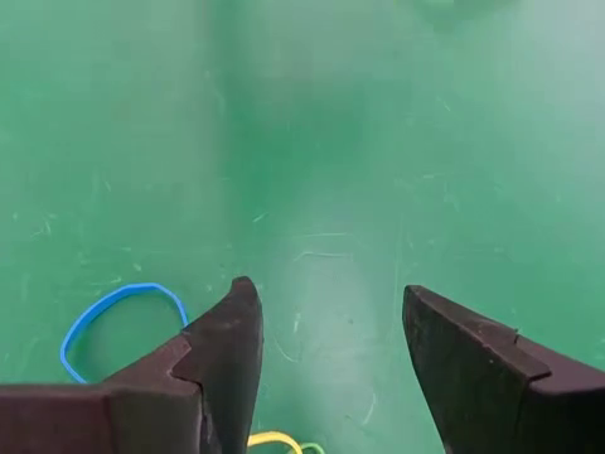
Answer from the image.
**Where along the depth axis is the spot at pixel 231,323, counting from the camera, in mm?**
The depth is 79 millimetres.

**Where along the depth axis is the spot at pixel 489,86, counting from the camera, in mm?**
The depth is 291 millimetres.

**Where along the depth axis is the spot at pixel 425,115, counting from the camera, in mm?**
The depth is 270 millimetres.

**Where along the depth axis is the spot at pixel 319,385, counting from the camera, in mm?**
The depth is 185 millimetres.

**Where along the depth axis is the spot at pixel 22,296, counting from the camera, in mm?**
The depth is 186 millimetres.

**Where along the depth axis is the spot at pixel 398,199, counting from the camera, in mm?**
The depth is 236 millimetres.

